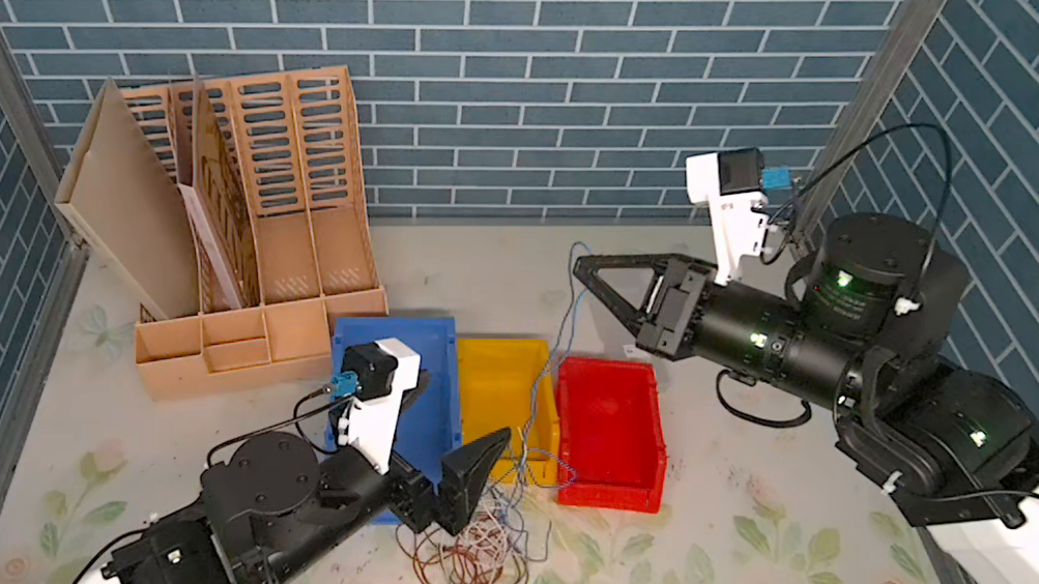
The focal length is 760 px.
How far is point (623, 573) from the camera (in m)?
0.880
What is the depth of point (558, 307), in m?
1.140
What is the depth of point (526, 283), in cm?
116.5
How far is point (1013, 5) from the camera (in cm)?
84.6
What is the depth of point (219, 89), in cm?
102.9
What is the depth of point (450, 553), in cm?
88.5
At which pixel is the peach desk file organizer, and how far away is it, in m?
(253, 183), 1.161 m
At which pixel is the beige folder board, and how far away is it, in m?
(116, 185), 0.990 m
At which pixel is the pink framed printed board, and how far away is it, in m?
(209, 203), 0.904 m
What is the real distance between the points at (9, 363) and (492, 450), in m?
0.814
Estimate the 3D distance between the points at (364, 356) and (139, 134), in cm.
68.8
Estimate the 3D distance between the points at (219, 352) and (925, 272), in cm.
79.9
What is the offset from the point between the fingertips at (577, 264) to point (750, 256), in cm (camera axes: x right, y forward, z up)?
10.3, -6.3, 0.4
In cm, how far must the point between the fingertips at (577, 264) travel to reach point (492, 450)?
15.7
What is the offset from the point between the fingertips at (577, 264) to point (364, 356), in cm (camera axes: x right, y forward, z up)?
-15.8, -5.9, -6.5
